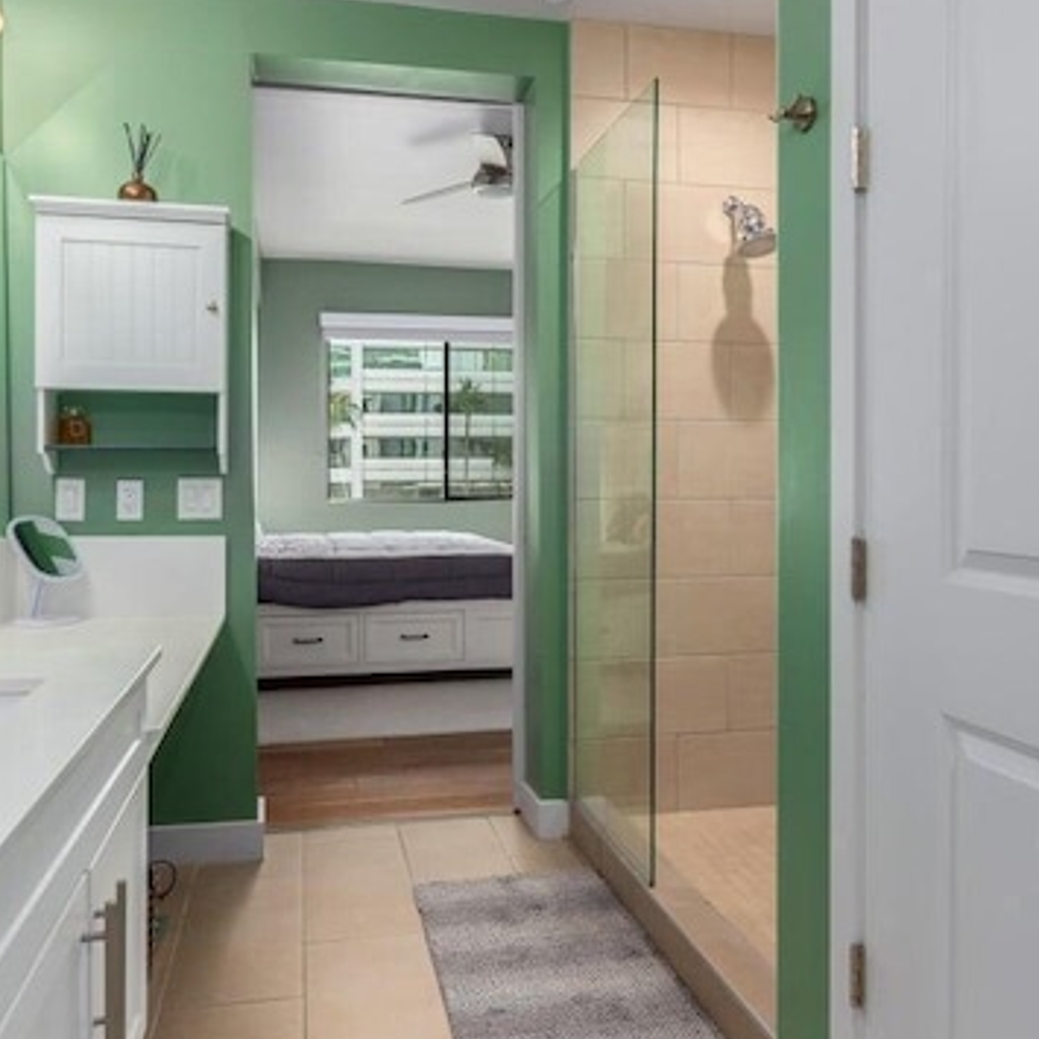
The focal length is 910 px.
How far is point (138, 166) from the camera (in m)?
2.689
